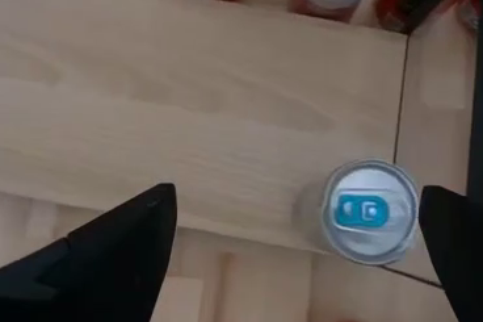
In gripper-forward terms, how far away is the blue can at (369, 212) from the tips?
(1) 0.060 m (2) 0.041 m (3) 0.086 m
(3) 0.086 m
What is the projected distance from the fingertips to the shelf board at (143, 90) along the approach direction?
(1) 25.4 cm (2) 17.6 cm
(1) 25.4 cm
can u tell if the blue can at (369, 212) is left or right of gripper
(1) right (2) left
(1) right
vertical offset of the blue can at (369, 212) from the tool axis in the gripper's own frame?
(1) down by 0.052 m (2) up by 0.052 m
(1) down by 0.052 m
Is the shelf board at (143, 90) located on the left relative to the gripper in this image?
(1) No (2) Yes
(2) Yes
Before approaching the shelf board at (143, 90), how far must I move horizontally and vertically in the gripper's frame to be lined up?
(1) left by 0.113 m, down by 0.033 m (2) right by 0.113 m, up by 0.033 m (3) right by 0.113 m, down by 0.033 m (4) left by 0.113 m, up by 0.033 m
(1) left by 0.113 m, down by 0.033 m
